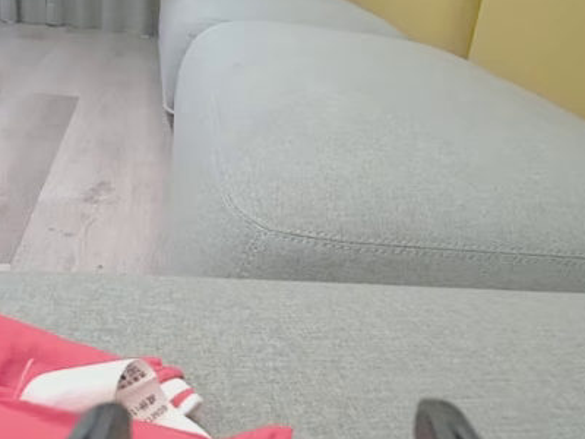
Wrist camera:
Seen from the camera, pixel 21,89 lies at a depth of 2.2 meters.
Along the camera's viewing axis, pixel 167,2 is 2.4 meters out.
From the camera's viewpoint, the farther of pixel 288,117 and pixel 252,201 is pixel 288,117.
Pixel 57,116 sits 2.0 meters from the camera.
